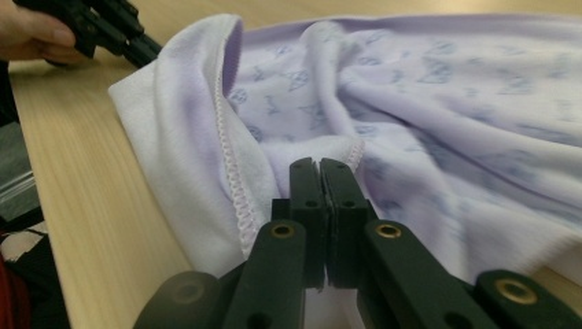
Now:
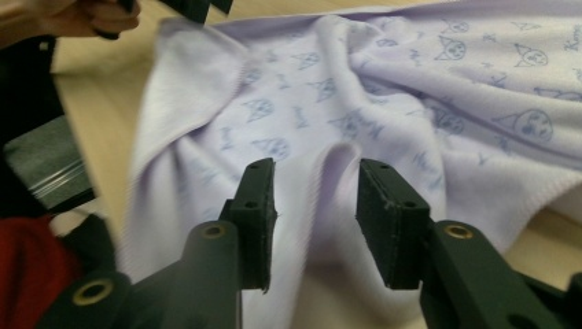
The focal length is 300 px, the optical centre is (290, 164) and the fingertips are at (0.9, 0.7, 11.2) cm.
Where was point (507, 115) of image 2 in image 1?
[492, 155]
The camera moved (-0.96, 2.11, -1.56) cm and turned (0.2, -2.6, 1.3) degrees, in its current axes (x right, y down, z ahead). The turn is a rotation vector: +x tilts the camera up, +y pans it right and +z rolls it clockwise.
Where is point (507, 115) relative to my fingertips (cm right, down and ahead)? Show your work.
In image 1: (492, 155)
Lens distortion: small
With the camera's turn undone = (492, 155) rotated by (-0.2, 2.6, -1.3) degrees = (512, 151)
Shift in y = 151 - 115 = 36 px
Pixels from centre = 151 - 164 = -13 px
Depth = (focal length * move down - pixels from centre * move ahead) / shift = (300 * 2.11 - (-13) * (-1.56)) / 36 = (633 - 20.28) / 36 = 612.72 / 36 = 17.0 cm
Right of the camera = (x - centre x) * depth / focal length = (507 - 290) * 17.0 / 300 = 12.3 cm
Down from the camera = (y - centre y) * depth / focal length = (115 - 164) * 17.0 / 300 = -2.8 cm
From the fingertips = (right, down, depth) - fingertips = (12.3, -2.8, 17.0) - (0.9, 0.7, 11.2) = (11.4, -3.5, 5.8) cm
Is that point where the fingertips would close? no
